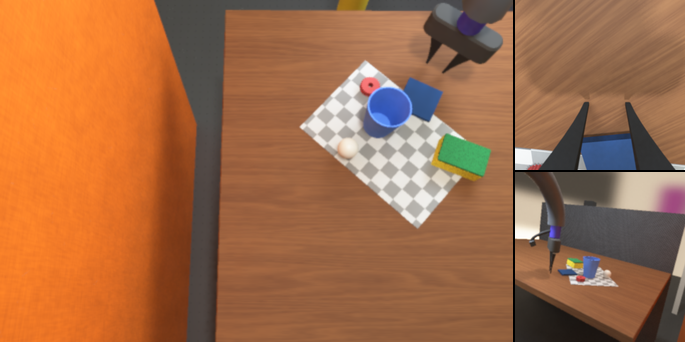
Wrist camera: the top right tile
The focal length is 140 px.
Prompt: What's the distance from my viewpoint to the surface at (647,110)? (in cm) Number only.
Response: 15.6

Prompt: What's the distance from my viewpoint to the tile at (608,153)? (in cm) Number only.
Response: 17.6

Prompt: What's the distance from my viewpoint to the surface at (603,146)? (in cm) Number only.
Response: 17.0

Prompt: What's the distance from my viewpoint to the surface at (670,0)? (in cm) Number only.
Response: 10.9

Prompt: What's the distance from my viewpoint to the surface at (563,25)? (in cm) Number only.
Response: 12.2

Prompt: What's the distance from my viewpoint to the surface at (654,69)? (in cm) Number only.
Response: 13.5

